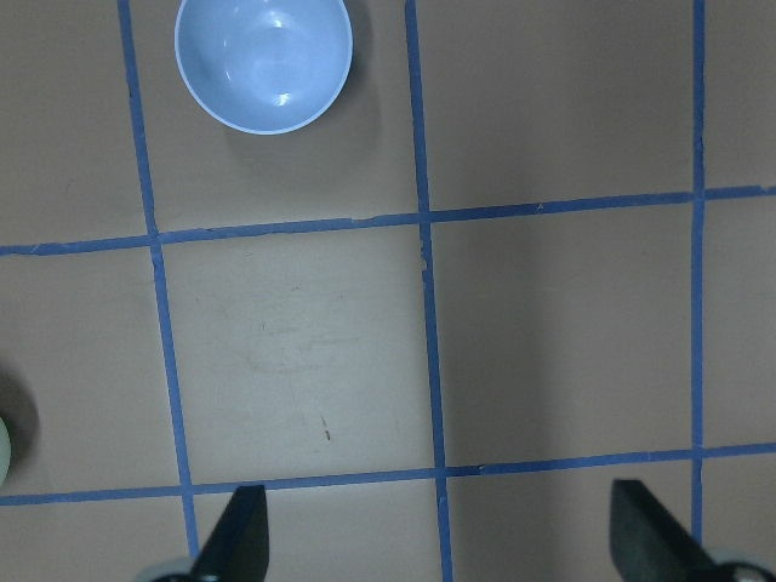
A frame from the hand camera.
what's the side-to-side gap from the fingers to the blue bowl seen at (262, 63)
A: 0.123 m right
B: 0.123 m left
B: 0.123 m left

If the hand keeps moving straight where it points, how far until the fingertips are level with the blue bowl seen at (262, 63)?
A: 0.474 m
B: 0.337 m
B: 0.337 m

